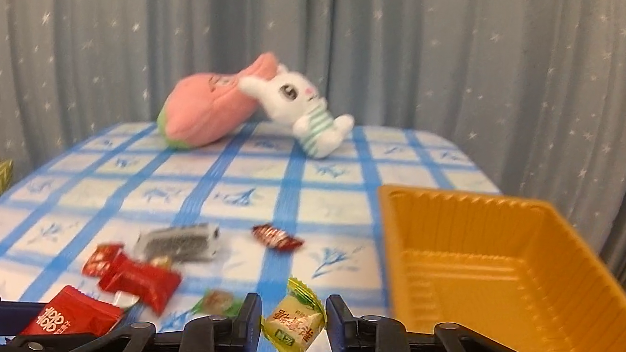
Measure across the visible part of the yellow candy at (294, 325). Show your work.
Real size ≈ 1.9 cm
Edge pixels: (273, 311), (315, 338)
Size in pixels = √((315 - 273)² + (338 - 311)²) = 50 px
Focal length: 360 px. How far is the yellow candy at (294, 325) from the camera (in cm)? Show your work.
Depth = focal length · real size / size in pixels = 360 · 1.9 / 50 = 13.7 cm
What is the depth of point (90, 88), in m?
0.79
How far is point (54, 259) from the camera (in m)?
0.33
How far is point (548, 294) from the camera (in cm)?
28.1
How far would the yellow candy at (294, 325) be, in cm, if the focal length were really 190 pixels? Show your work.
Depth = focal length · real size / size in pixels = 190 · 1.9 / 50 = 7.2 cm
